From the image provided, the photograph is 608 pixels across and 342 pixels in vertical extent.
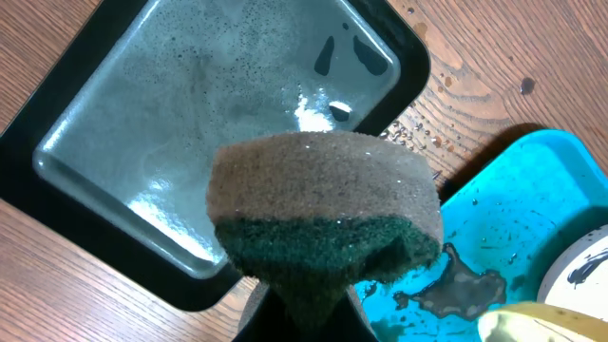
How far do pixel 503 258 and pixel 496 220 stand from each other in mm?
45

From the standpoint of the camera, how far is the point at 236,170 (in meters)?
0.07

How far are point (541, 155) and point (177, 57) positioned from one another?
32.1 centimetres

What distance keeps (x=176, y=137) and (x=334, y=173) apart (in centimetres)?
20.6

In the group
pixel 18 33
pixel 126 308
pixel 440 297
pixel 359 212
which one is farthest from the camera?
pixel 440 297

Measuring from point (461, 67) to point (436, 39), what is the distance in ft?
0.11

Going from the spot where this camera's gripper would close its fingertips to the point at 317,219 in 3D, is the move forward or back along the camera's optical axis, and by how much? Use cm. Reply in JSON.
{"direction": "back", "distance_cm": 3.3}

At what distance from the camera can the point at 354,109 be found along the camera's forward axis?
9.82 inches

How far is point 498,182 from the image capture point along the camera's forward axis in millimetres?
283

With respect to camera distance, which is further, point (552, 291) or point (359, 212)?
point (552, 291)

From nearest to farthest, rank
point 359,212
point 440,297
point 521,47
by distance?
point 359,212, point 521,47, point 440,297

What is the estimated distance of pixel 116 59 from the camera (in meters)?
0.22

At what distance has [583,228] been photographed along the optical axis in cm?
30.6

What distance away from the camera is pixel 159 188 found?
0.823 feet

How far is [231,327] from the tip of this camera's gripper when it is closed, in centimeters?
25.1

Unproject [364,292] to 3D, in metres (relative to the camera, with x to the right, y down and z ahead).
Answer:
(0.058, 0.117, 0.301)

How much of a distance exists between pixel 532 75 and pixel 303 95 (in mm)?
198

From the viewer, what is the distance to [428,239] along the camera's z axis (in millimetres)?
71

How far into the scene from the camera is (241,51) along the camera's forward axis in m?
0.23

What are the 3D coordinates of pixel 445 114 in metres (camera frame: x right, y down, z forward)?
(0.120, -0.049, 0.264)

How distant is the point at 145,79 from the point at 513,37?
0.29 metres

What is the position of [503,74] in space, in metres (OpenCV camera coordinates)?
(0.169, -0.083, 0.259)

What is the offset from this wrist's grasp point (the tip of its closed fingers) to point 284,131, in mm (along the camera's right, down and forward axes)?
(-15, -66, 155)

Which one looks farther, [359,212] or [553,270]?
[553,270]

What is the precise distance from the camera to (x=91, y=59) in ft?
0.69

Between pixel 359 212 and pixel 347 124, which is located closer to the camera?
pixel 359 212

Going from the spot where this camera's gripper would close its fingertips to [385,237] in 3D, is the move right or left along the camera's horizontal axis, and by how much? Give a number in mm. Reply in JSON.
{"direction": "right", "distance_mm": 18}
